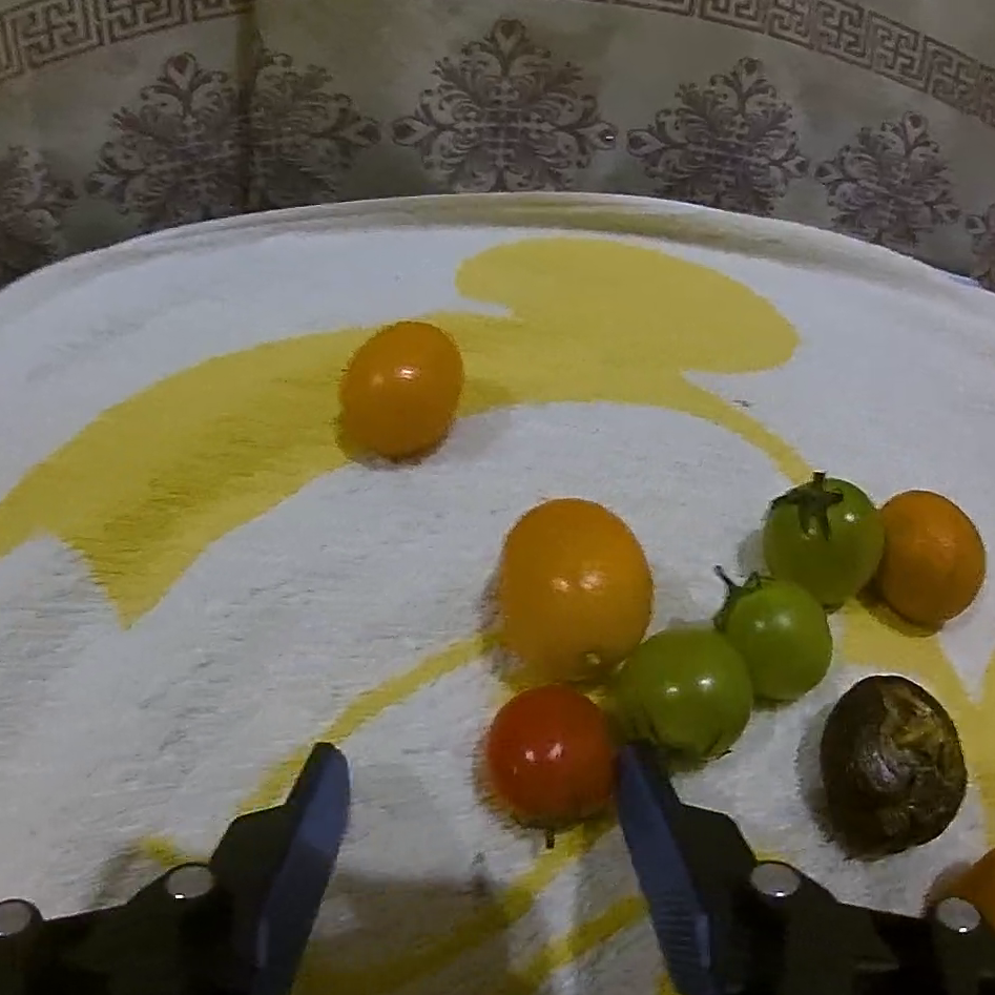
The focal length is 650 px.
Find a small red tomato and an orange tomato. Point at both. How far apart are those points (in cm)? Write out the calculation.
Small red tomato: at (550, 739), depth: about 11.6 cm
Orange tomato: at (403, 378), depth: about 17.2 cm
Offset in the image plane: about 9.2 cm
Depth offset = 17.2 - 11.6 = 5.6 cm
Straight-line distance = sqrt(offset in the image plane^2 + depth offset^2) = sqrt(9.2^2 + 5.6^2) = 10.8 cm
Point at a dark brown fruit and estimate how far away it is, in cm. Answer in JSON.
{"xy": [894, 771], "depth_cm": 11.2}
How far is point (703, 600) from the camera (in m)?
0.16
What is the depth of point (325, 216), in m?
0.29
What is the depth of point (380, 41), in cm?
26.1
